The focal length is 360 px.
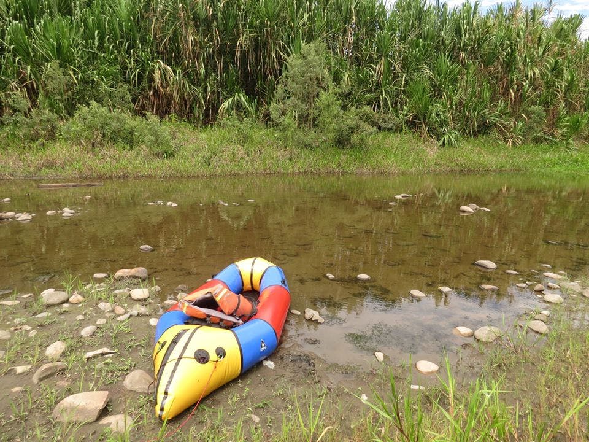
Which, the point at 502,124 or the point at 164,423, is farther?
the point at 502,124

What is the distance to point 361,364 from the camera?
2514 millimetres

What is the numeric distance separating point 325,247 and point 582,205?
6.08 meters

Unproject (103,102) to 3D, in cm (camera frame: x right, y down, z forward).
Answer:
(-556, -344, 1062)

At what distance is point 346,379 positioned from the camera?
2373 mm

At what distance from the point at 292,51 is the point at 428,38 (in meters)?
5.54

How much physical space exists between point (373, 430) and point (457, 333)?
1.36 metres

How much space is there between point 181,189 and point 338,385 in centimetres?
682

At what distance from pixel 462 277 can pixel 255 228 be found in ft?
9.82

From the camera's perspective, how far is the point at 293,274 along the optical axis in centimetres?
400

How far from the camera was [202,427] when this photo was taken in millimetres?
1999

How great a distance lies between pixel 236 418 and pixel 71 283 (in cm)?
238

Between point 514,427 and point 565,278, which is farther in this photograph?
point 565,278

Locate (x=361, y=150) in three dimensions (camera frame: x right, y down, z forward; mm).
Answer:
(2145, -2243, 11633)

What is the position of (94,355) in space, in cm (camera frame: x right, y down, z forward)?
(-136, 92, 248)

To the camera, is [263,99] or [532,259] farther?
[263,99]

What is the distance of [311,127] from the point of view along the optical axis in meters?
11.4

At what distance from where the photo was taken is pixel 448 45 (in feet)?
46.6

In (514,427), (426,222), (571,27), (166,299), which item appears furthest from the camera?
(571,27)

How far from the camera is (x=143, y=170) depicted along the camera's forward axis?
938cm

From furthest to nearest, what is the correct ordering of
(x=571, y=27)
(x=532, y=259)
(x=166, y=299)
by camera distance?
1. (x=571, y=27)
2. (x=532, y=259)
3. (x=166, y=299)

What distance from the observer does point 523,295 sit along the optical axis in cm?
352

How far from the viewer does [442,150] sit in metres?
12.5
